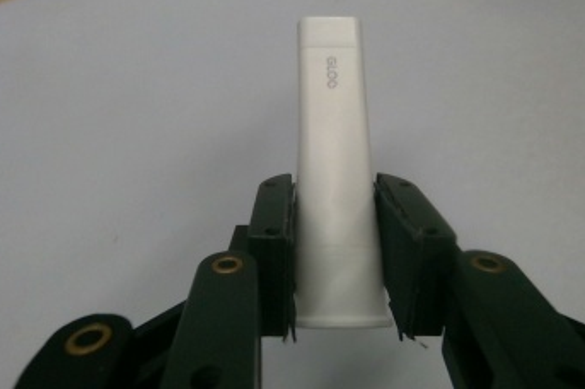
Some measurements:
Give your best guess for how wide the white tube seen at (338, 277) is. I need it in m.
Around 0.017 metres, I'd say.

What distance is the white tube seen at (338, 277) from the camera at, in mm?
83 millimetres from the camera.

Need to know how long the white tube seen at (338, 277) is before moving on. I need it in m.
0.075 metres, roughly.

